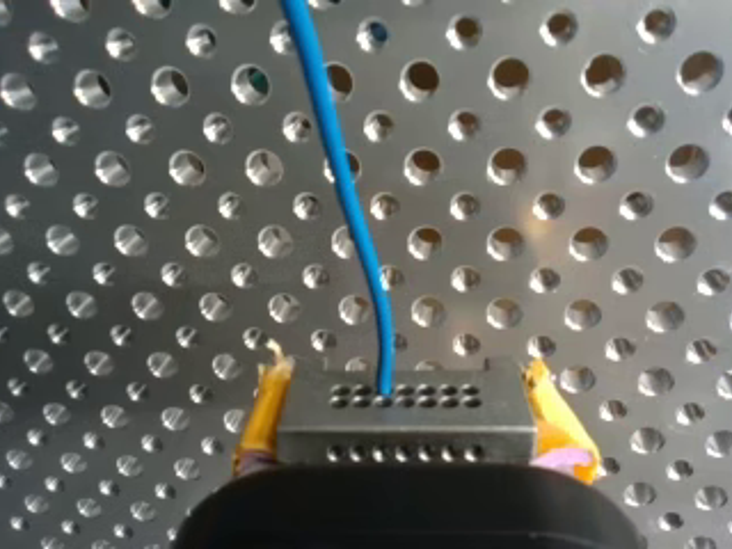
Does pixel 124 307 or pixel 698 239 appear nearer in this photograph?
pixel 698 239

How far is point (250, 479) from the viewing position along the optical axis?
82 millimetres

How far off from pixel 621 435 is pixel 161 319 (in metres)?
0.135

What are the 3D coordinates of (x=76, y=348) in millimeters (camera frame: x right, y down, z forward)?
(-87, 22, 211)

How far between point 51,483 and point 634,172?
0.698 ft

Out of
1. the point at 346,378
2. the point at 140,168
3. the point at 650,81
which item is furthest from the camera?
the point at 140,168

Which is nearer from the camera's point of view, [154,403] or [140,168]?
[140,168]

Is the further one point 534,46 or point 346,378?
point 534,46

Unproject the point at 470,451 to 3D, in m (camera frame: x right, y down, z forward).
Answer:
(0.017, 0.029, 0.110)

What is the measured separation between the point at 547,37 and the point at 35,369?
176 millimetres

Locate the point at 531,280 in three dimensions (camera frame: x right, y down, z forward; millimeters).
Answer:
(43, 1, 175)

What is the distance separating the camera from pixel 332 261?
182 millimetres

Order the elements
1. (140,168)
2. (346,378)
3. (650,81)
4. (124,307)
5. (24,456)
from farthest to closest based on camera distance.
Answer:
1. (24,456)
2. (124,307)
3. (140,168)
4. (650,81)
5. (346,378)

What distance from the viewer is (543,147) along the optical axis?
0.160 m

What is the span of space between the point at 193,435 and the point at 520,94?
142 mm

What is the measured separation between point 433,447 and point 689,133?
0.315 ft

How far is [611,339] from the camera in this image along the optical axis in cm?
17.9

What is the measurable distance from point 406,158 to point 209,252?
6.1cm

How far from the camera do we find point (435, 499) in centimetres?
7.7

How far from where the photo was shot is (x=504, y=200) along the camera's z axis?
0.167m

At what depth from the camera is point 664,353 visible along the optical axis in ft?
0.583

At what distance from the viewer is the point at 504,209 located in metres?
0.168

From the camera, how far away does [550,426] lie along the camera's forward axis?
0.115m
